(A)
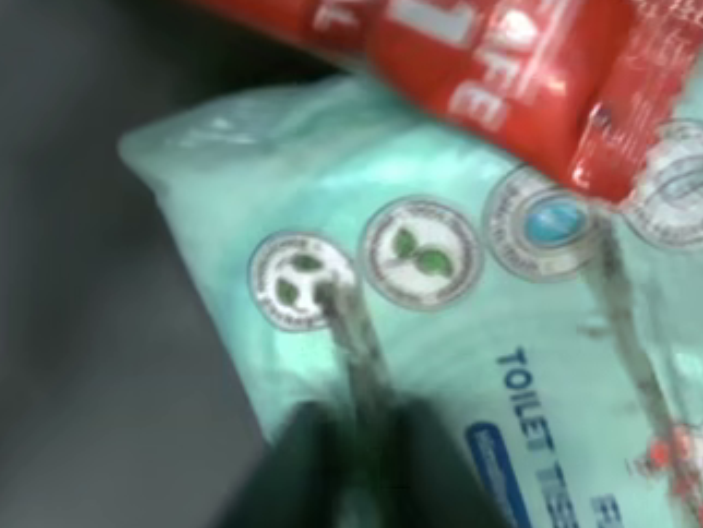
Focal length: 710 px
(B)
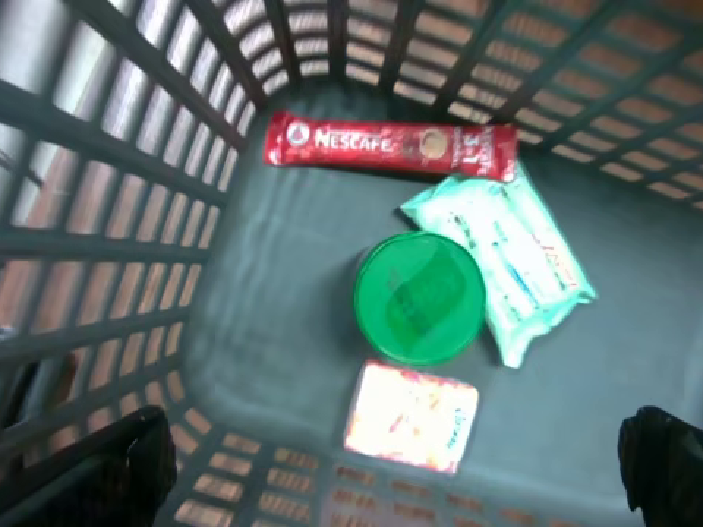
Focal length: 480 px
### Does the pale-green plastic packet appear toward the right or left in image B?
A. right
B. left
A. right

